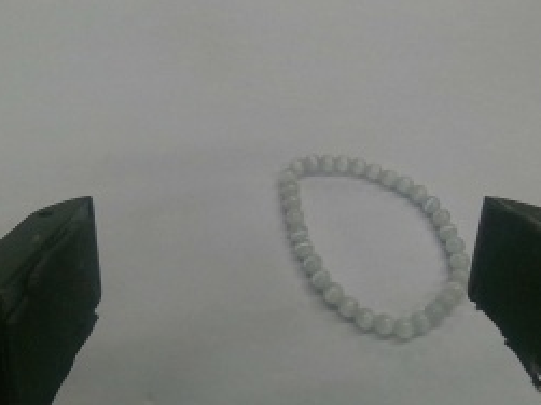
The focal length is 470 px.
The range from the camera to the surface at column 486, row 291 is 9.6 cm.
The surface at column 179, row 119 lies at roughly 18.2 cm from the camera.
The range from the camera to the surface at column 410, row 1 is 26.3 cm.
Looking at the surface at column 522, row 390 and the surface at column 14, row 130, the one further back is the surface at column 14, row 130.
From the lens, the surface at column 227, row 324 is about 13.4 cm away.
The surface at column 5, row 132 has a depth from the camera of 16.6 cm.
